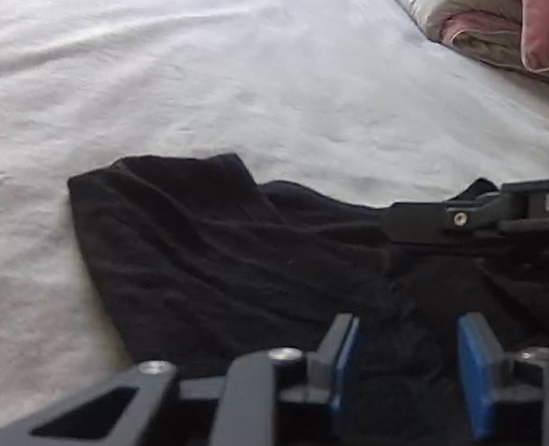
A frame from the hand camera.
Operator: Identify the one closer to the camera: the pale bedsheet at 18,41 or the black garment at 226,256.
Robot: The black garment
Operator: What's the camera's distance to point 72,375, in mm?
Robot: 175 mm
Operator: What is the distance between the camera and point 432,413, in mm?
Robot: 199 mm
